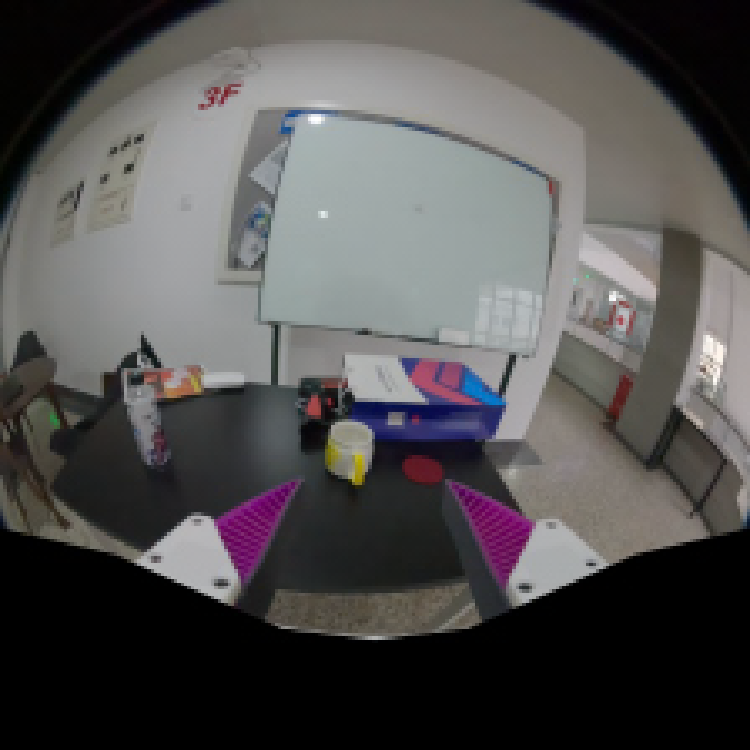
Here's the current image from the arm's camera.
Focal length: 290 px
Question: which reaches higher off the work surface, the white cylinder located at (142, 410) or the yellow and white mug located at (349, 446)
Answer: The white cylinder.

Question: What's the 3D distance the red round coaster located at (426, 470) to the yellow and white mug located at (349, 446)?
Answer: 19.3 centimetres.

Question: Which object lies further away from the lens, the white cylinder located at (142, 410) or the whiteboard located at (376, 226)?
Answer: The whiteboard.

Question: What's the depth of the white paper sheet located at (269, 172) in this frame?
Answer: 112.9 centimetres.

